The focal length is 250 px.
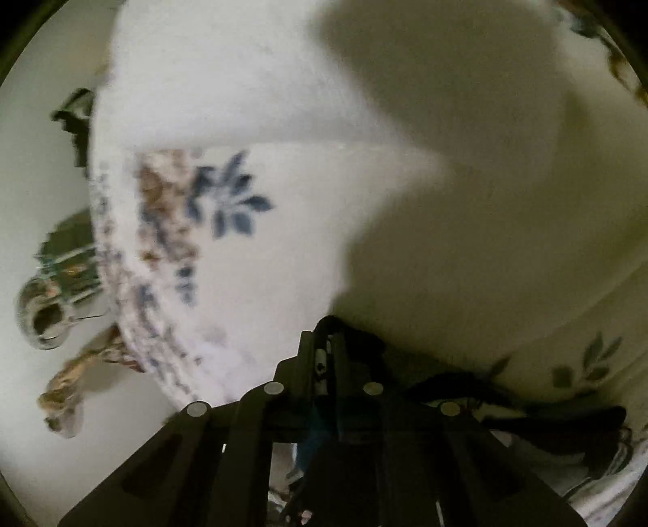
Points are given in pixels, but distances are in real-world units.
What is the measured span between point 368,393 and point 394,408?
0.011 m

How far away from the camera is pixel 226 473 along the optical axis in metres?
0.041

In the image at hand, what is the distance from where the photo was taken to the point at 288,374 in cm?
9.4

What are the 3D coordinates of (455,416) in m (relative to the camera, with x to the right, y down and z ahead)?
(0.043, 0.046, 0.061)

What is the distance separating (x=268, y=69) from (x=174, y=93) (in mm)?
73

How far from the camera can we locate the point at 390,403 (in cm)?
7.1

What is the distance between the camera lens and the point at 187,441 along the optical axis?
0.053 metres

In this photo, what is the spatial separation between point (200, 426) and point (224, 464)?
21mm

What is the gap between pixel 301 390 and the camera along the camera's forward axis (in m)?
0.082

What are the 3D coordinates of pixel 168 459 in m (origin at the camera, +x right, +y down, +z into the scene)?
(-0.045, 0.055, 0.046)

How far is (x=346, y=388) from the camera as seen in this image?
0.080 metres

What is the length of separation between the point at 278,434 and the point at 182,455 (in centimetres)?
3.1

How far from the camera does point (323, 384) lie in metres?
0.095

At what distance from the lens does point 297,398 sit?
7.8 cm

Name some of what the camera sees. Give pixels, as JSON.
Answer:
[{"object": "dark garment", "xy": [526, 421]}, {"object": "pale floor", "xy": [40, 170]}]
